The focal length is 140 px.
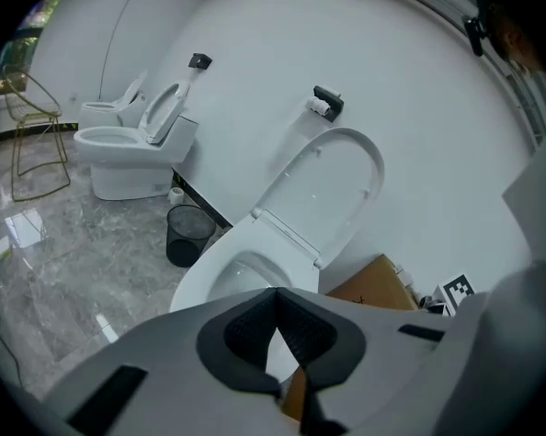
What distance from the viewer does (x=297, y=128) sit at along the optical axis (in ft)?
2.302

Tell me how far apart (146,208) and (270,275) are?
36.40 inches

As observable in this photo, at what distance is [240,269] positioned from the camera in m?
0.527

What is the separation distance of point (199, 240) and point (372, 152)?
0.812m

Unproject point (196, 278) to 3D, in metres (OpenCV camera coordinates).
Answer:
(-0.178, 0.140, 0.283)

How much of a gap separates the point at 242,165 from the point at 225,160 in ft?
0.473

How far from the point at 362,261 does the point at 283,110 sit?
3.394ft

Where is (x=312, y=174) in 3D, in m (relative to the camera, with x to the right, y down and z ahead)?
(0.159, -0.173, 0.531)

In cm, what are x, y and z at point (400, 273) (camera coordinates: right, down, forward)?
(65.8, 28.2, 53.9)

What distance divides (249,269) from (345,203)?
0.473 metres

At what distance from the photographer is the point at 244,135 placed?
2.675ft

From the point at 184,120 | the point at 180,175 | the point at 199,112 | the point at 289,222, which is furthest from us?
the point at 180,175

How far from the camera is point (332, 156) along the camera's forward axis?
50.5 cm

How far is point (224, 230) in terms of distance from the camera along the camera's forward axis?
969 mm

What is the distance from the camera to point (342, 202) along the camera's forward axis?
527 mm

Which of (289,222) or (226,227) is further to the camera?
(226,227)

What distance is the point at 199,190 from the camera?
1059 mm

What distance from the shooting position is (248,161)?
2.792ft

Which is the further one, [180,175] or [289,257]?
[180,175]

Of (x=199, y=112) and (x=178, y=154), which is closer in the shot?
(x=178, y=154)

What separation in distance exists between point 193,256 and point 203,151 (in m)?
0.777

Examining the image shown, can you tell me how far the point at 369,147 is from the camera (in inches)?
18.08

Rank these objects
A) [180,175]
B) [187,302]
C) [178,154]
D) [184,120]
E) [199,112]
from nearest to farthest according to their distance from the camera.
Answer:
[187,302] → [184,120] → [178,154] → [199,112] → [180,175]
